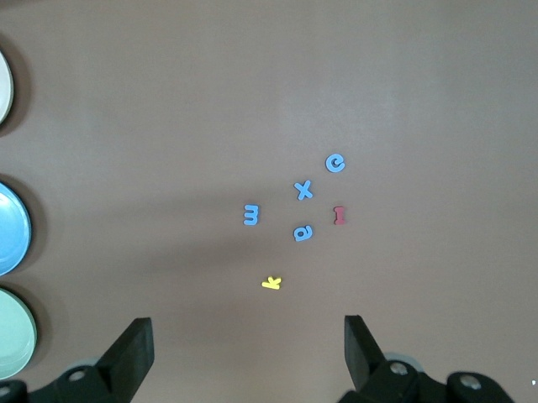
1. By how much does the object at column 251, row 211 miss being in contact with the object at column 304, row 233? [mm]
69
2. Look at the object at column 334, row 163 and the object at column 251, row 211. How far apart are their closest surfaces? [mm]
141
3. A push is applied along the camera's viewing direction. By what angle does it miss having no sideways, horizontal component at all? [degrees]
9
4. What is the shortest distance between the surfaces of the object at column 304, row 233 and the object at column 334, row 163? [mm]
105
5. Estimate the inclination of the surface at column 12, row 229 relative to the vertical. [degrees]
85
